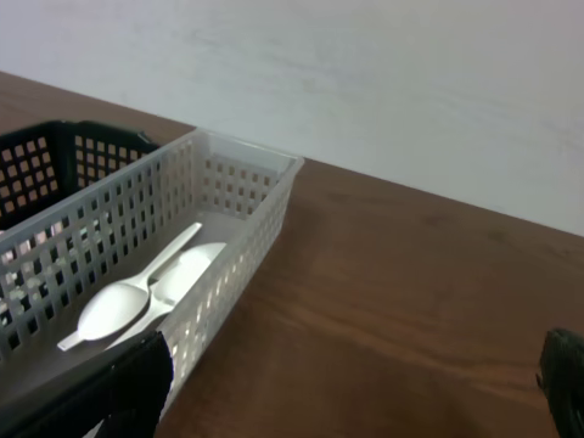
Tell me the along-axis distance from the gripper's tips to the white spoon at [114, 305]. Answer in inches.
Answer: 6.3 in along the approach axis.
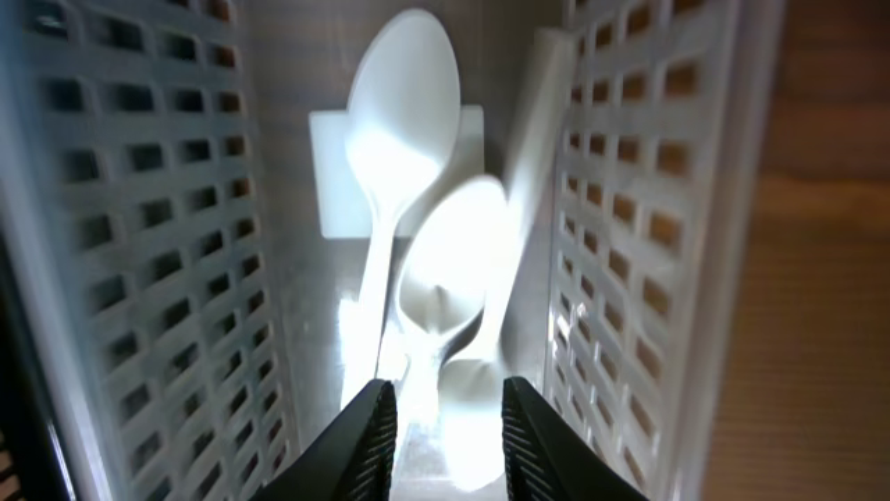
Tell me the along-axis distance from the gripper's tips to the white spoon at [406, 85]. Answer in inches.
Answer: 3.3 in along the approach axis.
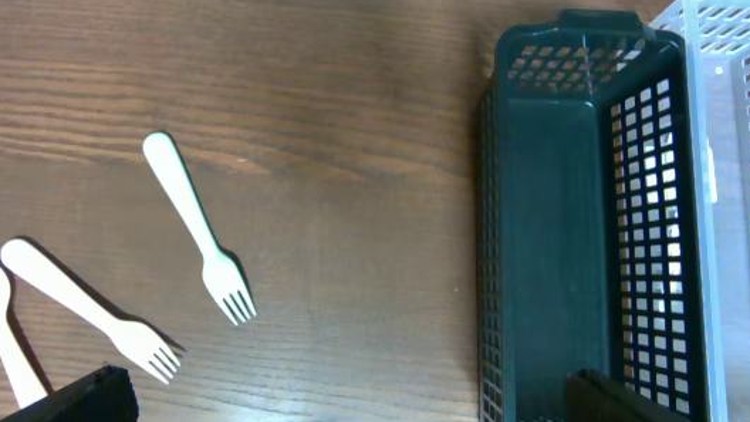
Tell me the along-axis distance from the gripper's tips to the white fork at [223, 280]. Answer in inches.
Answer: 8.7 in along the approach axis.
